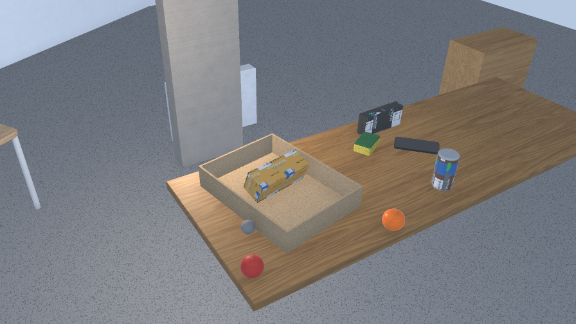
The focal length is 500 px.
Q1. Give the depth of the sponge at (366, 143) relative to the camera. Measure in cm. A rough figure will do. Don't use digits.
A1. one hundred seventy-one centimetres

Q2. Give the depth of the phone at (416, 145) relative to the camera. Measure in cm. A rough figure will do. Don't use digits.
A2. one hundred seventy-six centimetres

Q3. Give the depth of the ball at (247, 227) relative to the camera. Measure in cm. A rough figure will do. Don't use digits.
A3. one hundred thirty-five centimetres

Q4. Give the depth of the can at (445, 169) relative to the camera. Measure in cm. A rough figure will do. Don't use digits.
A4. one hundred fifty-one centimetres

